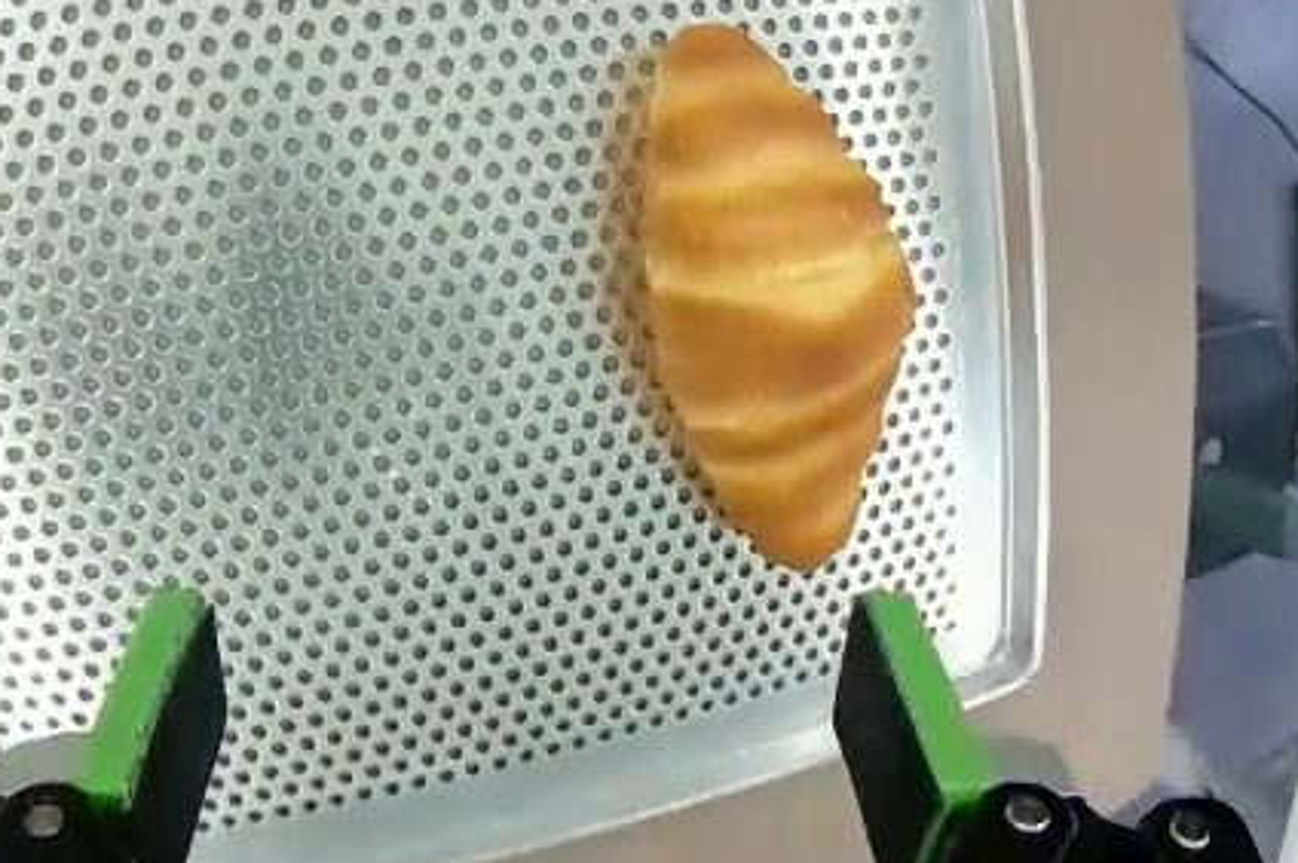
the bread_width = 7 cm
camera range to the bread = 25 cm
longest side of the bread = 14 cm
